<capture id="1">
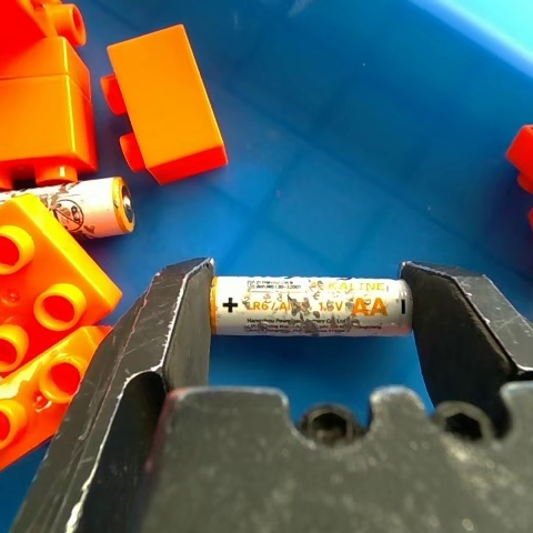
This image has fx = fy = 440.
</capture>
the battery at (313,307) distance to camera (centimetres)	10.4
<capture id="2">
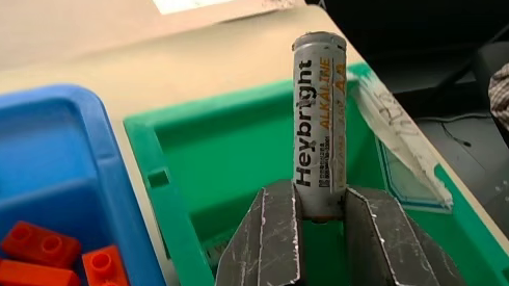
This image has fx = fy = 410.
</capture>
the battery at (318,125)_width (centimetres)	1.3
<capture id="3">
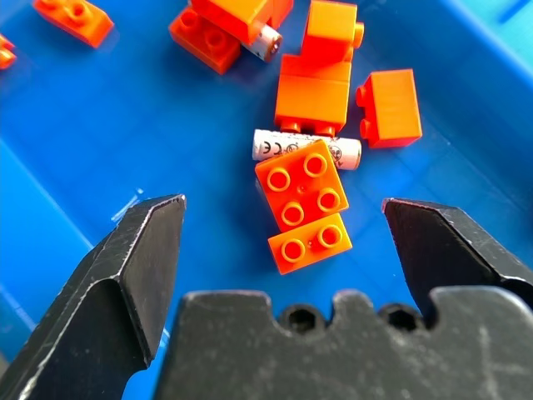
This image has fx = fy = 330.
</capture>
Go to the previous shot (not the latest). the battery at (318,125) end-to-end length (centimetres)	4.7
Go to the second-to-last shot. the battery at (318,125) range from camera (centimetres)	10.3
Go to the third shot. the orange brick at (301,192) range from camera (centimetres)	13.6
